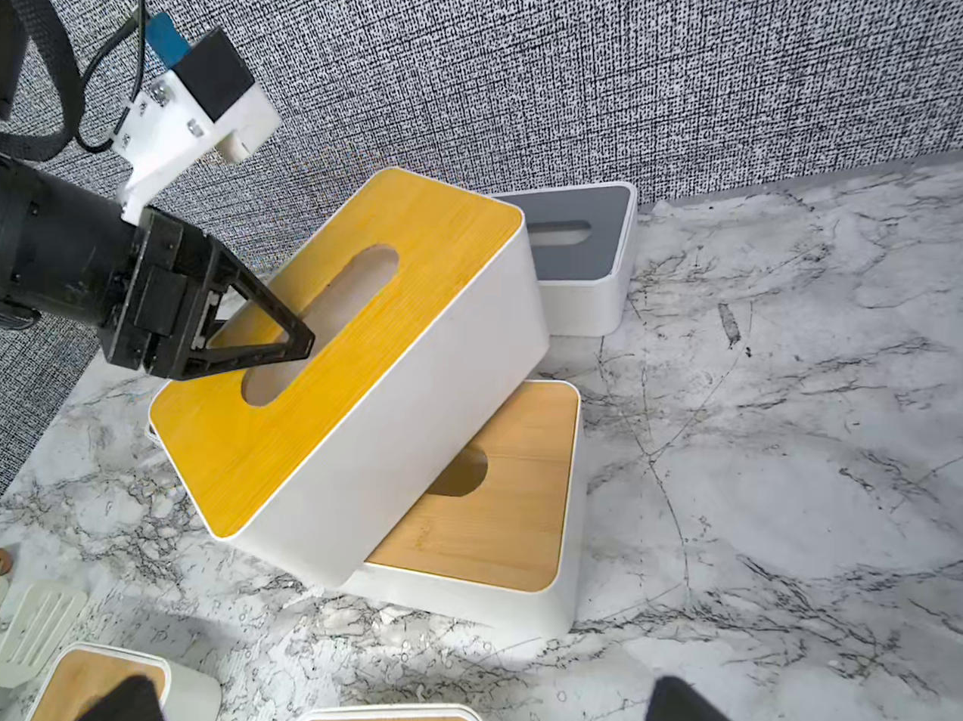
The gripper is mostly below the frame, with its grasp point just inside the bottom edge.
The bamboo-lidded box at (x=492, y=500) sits 21 cm from the gripper's fingertips.
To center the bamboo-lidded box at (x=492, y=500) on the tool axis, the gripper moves 5 cm right and 8 cm down.
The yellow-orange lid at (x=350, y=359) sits 17 cm from the gripper's fingertips.
